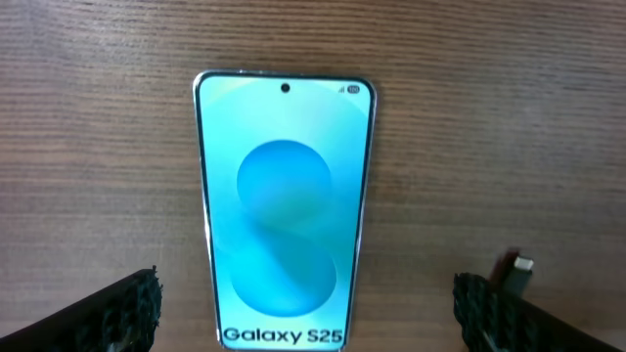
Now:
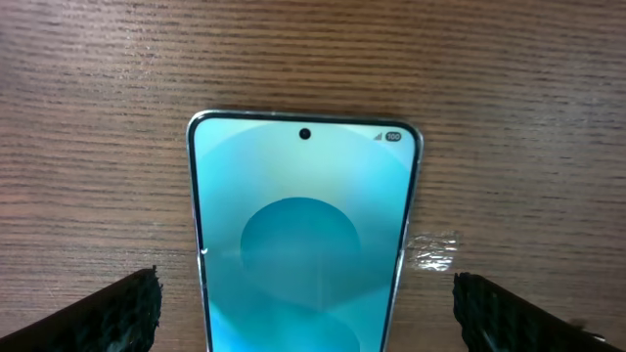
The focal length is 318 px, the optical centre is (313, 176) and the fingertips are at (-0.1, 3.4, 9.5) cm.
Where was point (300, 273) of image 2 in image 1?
[285, 204]
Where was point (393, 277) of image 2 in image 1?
[359, 210]
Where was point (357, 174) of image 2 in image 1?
[327, 121]
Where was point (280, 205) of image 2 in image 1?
[268, 146]
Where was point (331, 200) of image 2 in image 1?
[307, 142]
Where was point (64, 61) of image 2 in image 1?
[95, 33]
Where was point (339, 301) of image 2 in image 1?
[317, 230]
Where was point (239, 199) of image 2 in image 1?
[235, 144]
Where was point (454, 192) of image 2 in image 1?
[406, 138]
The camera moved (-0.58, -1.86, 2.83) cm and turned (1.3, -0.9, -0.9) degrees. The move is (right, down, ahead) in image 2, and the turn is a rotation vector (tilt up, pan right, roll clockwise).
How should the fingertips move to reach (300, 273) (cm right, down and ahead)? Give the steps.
In image 1: (285, 204)
Lens distortion: small
Corrected for the turn = (285, 204) rotated by (-1.3, 0.9, 0.9) degrees = (289, 211)
Disparity in y = 211 - 273 = -62 px
Pixels from centre = 211 - 176 = 35 px
Depth = (focal length × move down - pixels from centre × move ahead) / disparity = (318 × (-1.86) - 35 × 2.83) / (-62) = (-591.48 - 99.05) / (-62) = -690.53 / (-62) = 11.1 cm
Right of the camera = (x - centre x) × depth / focal length = (300 - 313) × 11.1 / 318 = -0.5 cm
Down from the camera = (y - centre y) × depth / focal length = (273 - 176) × 11.1 / 318 = 3.4 cm
From the fingertips = (right, down, depth) - fingertips = (-0.5, 3.4, 11.1) - (-0.1, 3.4, 9.5) = (-0.4, 0.0, 1.6) cm
Would closing now pinch that exact spot? maybe
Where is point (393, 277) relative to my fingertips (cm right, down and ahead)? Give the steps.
In image 1: (359, 210)
Lens distortion: small
Corrected for the turn = (359, 210) rotated by (-1.3, 0.9, 0.9) degrees = (364, 218)
Disparity in y = 218 - 277 = -59 px
Pixels from centre = 218 - 176 = 42 px
Depth = (focal length × move down - pixels from centre × move ahead) / disparity = (318 × (-1.86) - 42 × 2.83) / (-59) = (-591.48 - 118.86) / (-59) = -710.34 / (-59) = 12.0 cm
Right of the camera = (x - centre x) × depth / focal length = (393 - 313) × 12.0 / 318 = 3.0 cm
Down from the camera = (y - centre y) × depth / focal length = (277 - 176) × 12.0 / 318 = 3.8 cm
From the fingertips = (right, down, depth) - fingertips = (3.0, 3.8, 12.0) - (-0.1, 3.4, 9.5) = (3.1, 0.4, 2.5) cm
Would closing now pinch that exact spot? no
